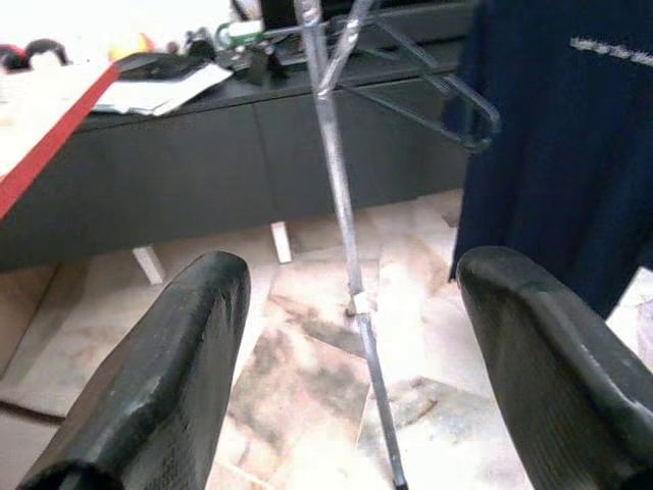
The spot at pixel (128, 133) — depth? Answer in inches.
Approximately 35.0 in

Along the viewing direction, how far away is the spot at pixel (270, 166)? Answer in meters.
Approximately 1.004 m

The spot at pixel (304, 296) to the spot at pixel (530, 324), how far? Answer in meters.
Approximately 1.142 m

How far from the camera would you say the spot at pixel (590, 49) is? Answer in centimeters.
Approximately 54.3 cm

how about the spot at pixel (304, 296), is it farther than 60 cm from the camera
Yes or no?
Yes

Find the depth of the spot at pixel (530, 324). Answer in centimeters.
Approximately 7.1 cm

